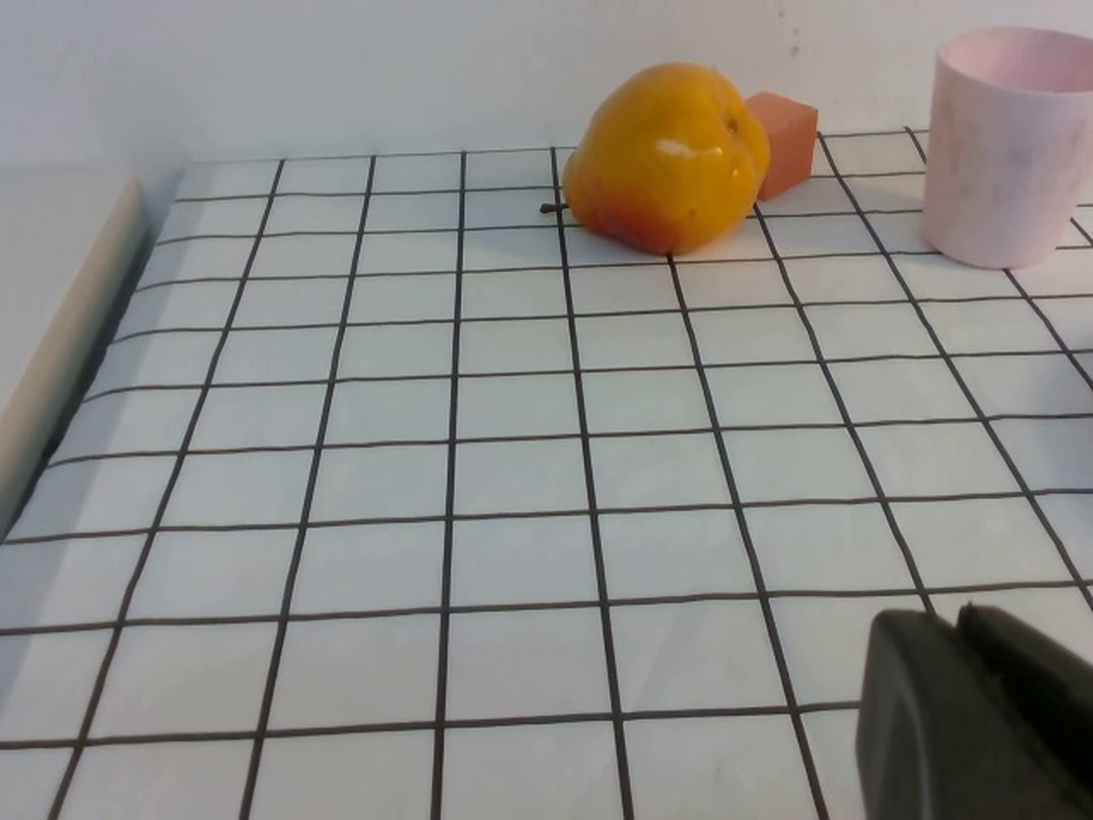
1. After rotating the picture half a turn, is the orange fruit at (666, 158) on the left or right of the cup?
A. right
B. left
A.
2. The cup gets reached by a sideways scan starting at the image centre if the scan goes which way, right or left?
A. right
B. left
A.
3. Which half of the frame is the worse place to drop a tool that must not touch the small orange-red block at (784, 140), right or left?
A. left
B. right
B.
